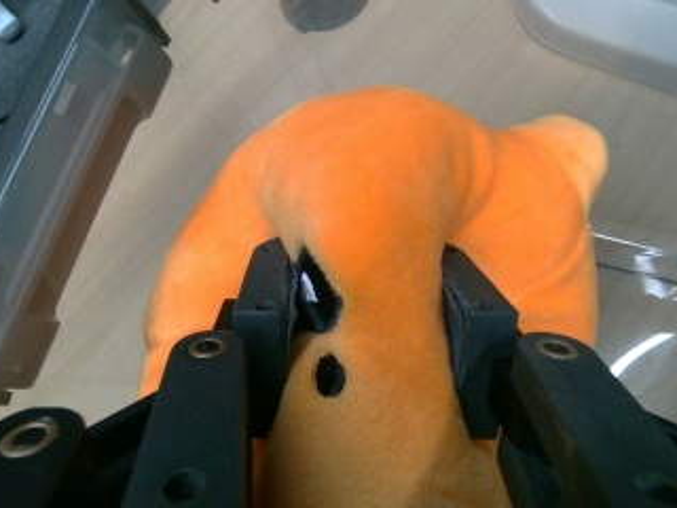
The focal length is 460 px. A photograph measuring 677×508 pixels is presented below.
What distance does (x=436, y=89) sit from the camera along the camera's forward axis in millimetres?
222

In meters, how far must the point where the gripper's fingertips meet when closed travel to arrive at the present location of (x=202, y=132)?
0.164

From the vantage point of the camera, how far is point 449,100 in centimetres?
21.9

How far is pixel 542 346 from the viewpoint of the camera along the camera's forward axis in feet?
0.236

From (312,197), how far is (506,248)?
0.045 meters

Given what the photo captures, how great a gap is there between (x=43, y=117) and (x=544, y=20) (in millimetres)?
210

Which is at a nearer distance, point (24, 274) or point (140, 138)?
point (24, 274)

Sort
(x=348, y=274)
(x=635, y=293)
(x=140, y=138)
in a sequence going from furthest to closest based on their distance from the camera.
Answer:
(x=140, y=138)
(x=635, y=293)
(x=348, y=274)

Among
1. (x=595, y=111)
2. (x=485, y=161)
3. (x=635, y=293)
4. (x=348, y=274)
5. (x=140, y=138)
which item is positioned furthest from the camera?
(x=140, y=138)

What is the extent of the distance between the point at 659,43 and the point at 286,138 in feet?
0.647

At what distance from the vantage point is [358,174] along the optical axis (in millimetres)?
72

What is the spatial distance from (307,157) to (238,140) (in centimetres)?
16.9

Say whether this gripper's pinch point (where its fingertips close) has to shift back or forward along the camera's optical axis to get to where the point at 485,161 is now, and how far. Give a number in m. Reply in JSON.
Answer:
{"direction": "back", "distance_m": 0.022}

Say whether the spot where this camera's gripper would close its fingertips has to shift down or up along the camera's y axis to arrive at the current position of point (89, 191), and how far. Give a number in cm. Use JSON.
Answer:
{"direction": "up", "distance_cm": 2.1}

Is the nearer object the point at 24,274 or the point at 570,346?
the point at 570,346

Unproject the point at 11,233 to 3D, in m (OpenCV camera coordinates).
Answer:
(-0.070, -0.004, 0.094)

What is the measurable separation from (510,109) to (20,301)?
0.202 m

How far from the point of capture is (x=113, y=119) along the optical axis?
100 mm

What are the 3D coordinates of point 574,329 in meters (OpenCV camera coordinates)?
(0.048, 0.015, 0.097)

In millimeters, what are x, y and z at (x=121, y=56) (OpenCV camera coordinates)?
(-52, -47, 107)

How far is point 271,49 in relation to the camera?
0.247 m

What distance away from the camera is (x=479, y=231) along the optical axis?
0.093 metres

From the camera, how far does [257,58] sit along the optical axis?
0.247 meters

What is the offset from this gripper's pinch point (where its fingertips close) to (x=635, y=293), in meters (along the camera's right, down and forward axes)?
(0.110, 0.007, 0.067)

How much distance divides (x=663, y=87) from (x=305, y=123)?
0.626 ft

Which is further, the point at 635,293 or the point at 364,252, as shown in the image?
the point at 635,293

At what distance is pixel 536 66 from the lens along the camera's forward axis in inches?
8.49
